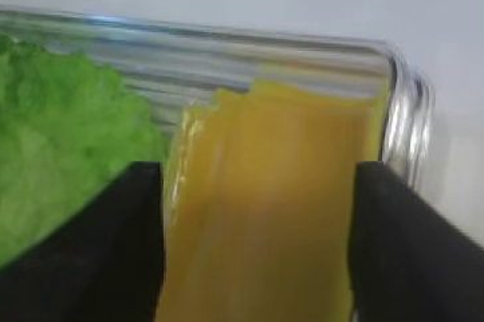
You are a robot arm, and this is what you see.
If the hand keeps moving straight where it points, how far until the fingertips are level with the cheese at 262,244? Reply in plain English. Looking down the gripper's axis, the fingertips are behind the cheese at 262,244 by 0.058 m.
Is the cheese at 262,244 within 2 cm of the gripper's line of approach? no
